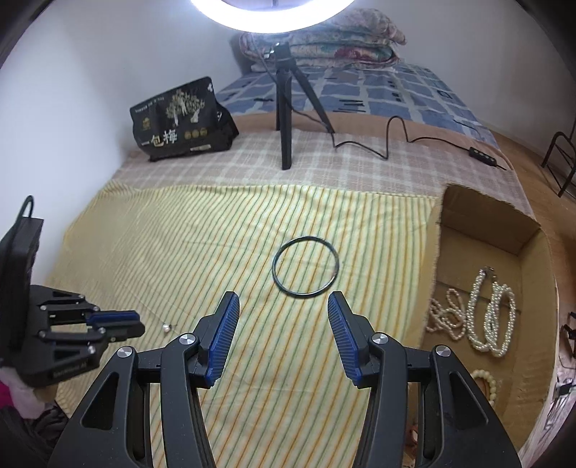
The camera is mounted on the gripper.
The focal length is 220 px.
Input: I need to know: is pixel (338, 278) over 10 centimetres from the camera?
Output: yep
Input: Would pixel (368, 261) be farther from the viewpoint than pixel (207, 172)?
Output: nope
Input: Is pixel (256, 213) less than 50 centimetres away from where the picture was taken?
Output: yep
